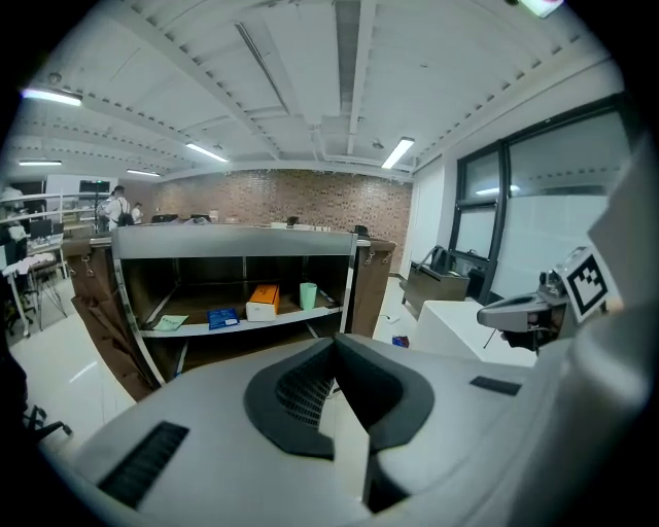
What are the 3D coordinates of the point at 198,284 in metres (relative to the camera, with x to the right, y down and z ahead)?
(-0.669, 0.109, 0.637)

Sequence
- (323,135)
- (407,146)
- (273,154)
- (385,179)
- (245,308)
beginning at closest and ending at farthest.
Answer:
(245,308), (407,146), (323,135), (273,154), (385,179)

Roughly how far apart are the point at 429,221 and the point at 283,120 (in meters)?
3.273

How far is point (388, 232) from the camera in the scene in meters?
3.798

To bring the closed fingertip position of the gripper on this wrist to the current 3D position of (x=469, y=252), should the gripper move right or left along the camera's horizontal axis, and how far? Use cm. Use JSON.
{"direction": "right", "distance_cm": 216.2}

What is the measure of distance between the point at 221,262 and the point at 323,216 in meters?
3.251

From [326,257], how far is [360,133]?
9.308 ft

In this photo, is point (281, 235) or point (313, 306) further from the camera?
point (313, 306)

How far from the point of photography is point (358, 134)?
2.333m

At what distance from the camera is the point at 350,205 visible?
3674 millimetres

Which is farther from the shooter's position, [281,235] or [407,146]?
[407,146]

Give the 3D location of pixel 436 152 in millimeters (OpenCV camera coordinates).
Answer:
(1971, -2084, 2242)

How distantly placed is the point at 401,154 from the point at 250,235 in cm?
294.4

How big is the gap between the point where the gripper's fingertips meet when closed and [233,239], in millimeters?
367

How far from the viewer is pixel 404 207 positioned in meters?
3.658

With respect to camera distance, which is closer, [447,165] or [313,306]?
[313,306]

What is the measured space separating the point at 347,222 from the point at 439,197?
6.881ft

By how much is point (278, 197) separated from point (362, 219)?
86.00 inches

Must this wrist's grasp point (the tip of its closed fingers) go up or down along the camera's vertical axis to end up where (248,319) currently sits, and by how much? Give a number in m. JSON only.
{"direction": "down", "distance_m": 0.130}

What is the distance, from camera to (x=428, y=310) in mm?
1166

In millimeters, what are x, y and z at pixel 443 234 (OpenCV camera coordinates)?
(1995, -515, 2410)

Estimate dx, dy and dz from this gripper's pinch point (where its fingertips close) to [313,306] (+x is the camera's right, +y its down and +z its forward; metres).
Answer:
(-0.080, 0.119, 0.492)

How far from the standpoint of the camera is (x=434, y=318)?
106.6cm

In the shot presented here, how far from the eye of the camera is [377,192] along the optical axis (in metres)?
3.602

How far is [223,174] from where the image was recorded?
341.5cm

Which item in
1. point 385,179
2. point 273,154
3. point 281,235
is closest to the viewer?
point 281,235

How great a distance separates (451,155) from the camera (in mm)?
2077
